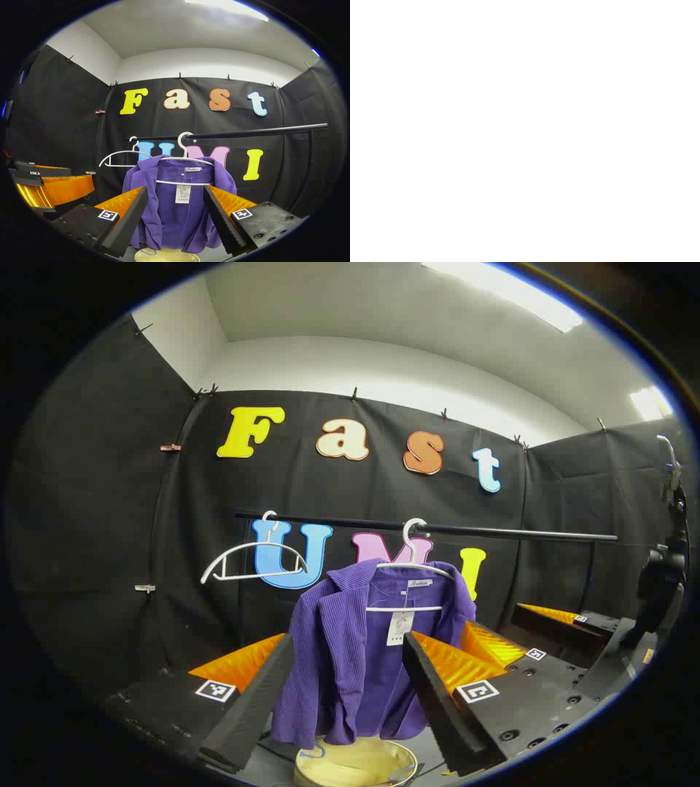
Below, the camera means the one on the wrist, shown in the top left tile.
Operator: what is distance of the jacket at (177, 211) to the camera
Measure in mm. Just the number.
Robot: 317
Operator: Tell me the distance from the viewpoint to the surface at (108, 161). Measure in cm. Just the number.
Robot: 91.8
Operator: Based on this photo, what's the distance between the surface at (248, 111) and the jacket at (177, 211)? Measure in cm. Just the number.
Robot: 101.0
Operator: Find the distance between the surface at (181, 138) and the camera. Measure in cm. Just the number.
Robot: 37.0
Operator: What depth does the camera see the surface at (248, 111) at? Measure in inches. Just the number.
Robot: 34.8
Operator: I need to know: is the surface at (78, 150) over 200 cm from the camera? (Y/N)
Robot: N
